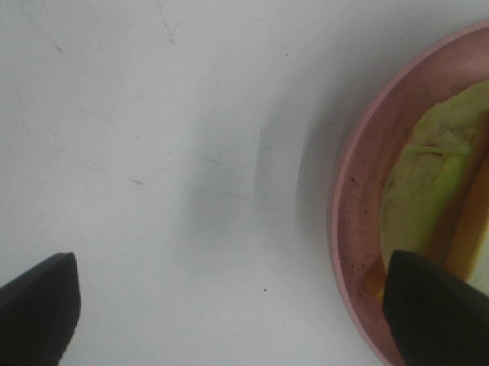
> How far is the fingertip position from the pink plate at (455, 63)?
17.3 cm
